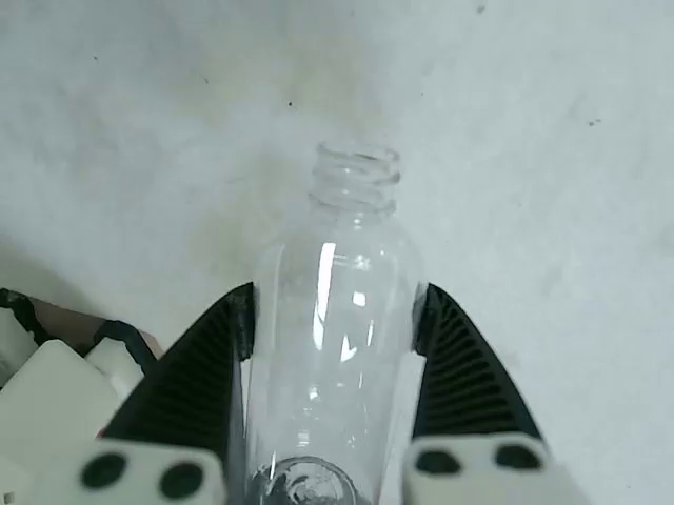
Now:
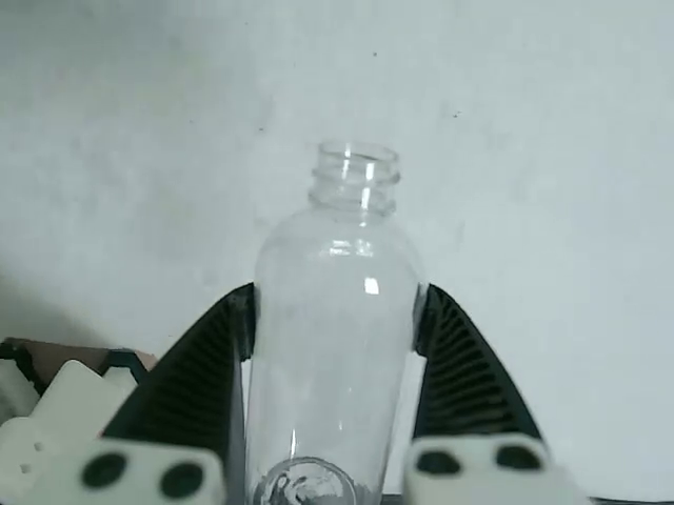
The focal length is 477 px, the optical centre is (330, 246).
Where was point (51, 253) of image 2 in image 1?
[36, 210]
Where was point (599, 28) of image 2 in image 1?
out of view
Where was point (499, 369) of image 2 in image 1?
on the gripper
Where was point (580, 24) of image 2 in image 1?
out of view
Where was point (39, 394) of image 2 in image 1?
[37, 345]
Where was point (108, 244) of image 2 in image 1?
[97, 212]
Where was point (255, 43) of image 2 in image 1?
out of view
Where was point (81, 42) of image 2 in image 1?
out of view
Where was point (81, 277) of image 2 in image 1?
[70, 241]
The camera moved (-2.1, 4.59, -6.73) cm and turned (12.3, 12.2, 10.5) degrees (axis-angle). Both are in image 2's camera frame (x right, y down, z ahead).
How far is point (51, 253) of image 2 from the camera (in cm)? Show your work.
Match in image 1: (36, 210)
Lens distortion: small
Without the rotation = (36, 210) rotated by (-12.3, -12.2, -10.5) degrees = (-129, 392)
Shift in x = -129 - 51 = -180 px
Pixels from centre = -129 - 330 = -459 px
Depth = (focal length · move right - pixels from centre · move ahead) / shift = (477 · (-2.1) - (-459) · (-6.73)) / (-180) = (-1001.7 - 3089.07) / (-180) = -4090.77 / (-180) = 22.7 cm
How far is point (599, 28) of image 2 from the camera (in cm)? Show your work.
Match in image 1: out of view, so can't triangulate
Depth ≈ 22.8 cm
